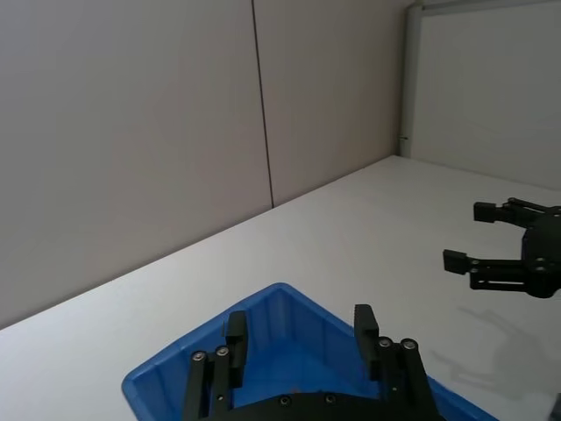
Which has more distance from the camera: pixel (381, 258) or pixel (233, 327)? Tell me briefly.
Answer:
Farther: pixel (381, 258)
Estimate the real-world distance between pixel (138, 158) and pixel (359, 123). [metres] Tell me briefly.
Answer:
That's roughly 0.508 m.
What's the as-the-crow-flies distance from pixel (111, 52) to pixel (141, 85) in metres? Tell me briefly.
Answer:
Approximately 0.050 m.
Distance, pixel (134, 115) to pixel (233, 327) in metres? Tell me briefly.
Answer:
That's roughly 0.378 m.
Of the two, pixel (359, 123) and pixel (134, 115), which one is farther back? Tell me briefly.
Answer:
Pixel (359, 123) is the more distant one.
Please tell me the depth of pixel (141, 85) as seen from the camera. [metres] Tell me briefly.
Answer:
Roughly 0.446 m from the viewpoint.
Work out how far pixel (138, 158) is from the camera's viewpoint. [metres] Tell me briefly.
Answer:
Approximately 0.467 m.
